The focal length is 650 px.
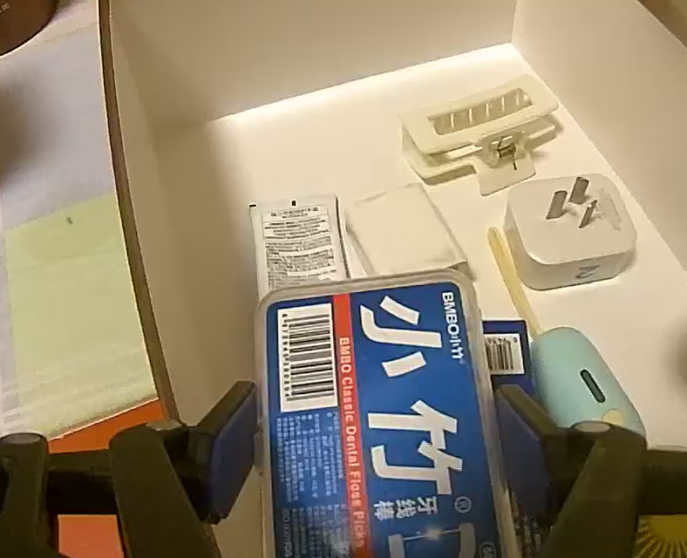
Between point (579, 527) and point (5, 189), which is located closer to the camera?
point (579, 527)

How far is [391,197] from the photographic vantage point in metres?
0.309

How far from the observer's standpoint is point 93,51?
42.4 cm

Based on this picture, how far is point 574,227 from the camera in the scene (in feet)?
0.960

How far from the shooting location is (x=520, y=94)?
1.131ft

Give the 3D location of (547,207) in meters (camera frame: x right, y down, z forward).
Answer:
(0.097, -0.034, 0.299)

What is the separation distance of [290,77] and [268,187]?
7.1 centimetres

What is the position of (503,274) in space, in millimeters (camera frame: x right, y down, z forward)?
(78, -2, 312)

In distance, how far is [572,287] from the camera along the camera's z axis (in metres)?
0.307

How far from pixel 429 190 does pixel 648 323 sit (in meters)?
0.134

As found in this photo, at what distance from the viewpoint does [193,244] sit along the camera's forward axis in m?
0.330

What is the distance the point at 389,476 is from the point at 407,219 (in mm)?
188

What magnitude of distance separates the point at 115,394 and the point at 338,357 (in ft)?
0.619

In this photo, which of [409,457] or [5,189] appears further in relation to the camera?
[5,189]

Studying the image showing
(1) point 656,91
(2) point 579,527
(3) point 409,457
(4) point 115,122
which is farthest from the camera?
(1) point 656,91

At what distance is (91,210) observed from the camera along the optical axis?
1.146 feet

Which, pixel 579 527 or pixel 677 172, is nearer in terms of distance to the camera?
pixel 579 527

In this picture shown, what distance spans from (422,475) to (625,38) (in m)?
0.257

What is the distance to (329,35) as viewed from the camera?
1.148 feet

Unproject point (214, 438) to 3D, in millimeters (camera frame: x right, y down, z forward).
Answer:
(-23, 29, 113)

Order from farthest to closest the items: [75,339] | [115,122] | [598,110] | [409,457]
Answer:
1. [598,110]
2. [75,339]
3. [115,122]
4. [409,457]

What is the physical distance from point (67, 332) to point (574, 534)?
0.292 m

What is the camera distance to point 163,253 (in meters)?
0.244
